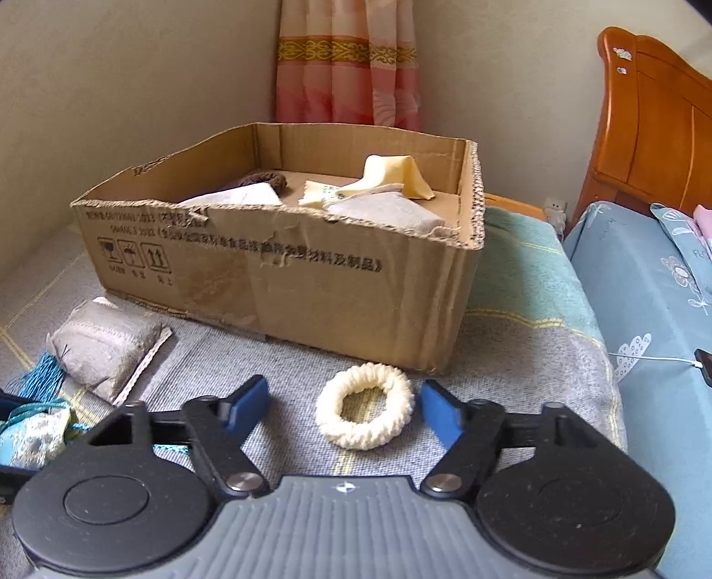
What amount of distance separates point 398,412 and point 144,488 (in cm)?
11.5

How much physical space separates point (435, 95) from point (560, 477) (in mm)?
1186

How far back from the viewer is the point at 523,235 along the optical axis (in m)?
0.31

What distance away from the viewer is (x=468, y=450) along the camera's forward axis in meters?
0.07

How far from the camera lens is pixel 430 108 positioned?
1.02 metres

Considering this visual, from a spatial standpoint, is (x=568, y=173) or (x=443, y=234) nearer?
(x=443, y=234)

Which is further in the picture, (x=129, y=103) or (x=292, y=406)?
(x=129, y=103)

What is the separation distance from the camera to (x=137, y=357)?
0.16m

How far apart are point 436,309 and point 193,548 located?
12.1 centimetres

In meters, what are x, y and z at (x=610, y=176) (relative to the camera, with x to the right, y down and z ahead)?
(0.776, -0.353, 0.774)

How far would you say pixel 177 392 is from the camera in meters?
0.15

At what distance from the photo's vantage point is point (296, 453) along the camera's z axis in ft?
0.44

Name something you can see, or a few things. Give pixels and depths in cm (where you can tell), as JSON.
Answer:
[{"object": "cardboard box", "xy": [284, 275], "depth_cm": 15.0}, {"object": "cream knitted ring", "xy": [366, 414]}, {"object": "grey fabric pouch", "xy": [105, 353], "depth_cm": 14.9}, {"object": "cream cloth", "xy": [393, 175], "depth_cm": 28.3}, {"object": "whitish pouch", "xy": [248, 196]}]

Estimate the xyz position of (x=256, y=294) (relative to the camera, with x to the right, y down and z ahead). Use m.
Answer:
(-0.049, 0.002, 0.162)

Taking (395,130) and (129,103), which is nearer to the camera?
(395,130)

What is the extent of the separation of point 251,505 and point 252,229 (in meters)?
0.12

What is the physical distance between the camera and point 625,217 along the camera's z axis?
72.5 centimetres

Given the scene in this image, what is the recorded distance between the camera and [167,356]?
0.563 feet
